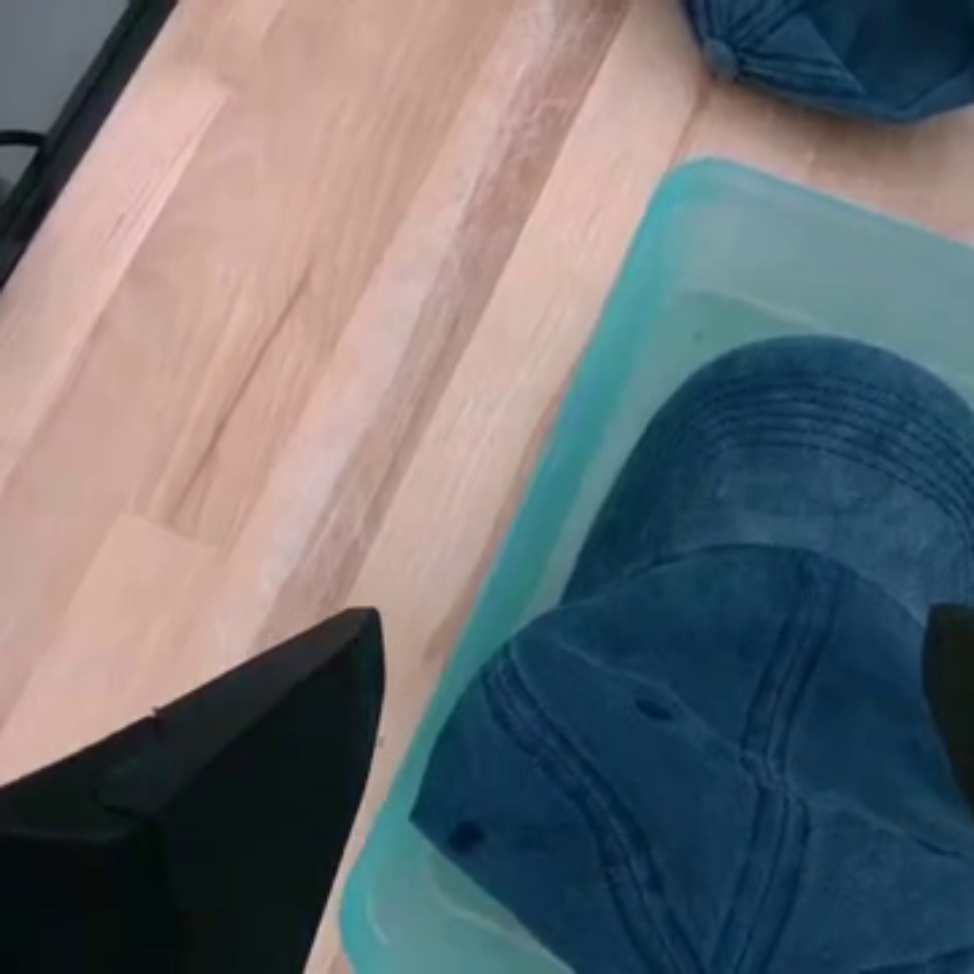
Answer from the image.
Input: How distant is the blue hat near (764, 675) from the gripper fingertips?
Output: 140mm
